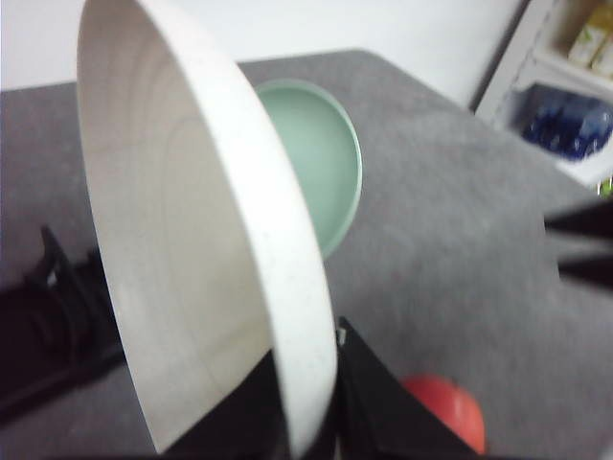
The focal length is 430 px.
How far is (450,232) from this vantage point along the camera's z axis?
1.999 ft

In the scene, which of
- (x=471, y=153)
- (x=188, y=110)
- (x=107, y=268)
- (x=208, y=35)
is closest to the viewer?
(x=208, y=35)

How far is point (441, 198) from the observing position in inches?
26.18

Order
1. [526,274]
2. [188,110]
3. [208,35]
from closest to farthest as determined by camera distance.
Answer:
[208,35] < [188,110] < [526,274]

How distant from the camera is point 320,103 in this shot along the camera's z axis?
0.43 metres

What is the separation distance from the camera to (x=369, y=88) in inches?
35.52

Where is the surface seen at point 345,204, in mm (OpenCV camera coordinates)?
(24, -23, 404)

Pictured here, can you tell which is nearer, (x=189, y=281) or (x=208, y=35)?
(x=208, y=35)

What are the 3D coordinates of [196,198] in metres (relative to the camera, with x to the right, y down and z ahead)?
(-0.051, -0.013, 0.181)

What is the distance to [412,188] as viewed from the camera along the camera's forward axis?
671 mm

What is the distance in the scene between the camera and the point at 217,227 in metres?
0.18

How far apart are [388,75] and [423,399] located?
2.635 feet

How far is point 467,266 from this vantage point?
1.855 ft

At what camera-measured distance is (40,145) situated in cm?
54.9

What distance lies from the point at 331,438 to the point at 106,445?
0.31 m

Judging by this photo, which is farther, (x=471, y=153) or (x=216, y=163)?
(x=471, y=153)

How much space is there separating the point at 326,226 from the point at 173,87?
0.910 feet

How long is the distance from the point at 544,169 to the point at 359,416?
0.85 meters

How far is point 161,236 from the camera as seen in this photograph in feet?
0.69

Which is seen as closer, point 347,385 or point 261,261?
point 261,261

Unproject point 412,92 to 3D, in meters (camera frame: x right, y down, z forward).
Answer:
(0.200, -0.293, 0.934)

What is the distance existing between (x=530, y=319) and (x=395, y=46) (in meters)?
0.81

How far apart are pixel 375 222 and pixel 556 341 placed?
255 millimetres
